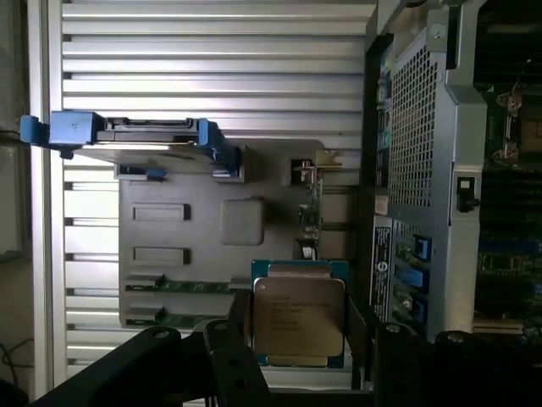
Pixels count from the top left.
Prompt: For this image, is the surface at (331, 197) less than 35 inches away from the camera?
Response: yes

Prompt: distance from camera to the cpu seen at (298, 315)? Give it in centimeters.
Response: approximately 13.5 centimeters

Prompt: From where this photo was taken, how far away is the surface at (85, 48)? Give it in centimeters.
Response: approximately 35.8 centimeters

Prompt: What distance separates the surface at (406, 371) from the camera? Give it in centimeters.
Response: approximately 8.0 centimeters

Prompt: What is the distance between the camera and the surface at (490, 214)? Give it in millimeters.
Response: approximately 334 millimeters

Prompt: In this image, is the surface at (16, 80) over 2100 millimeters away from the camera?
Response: no

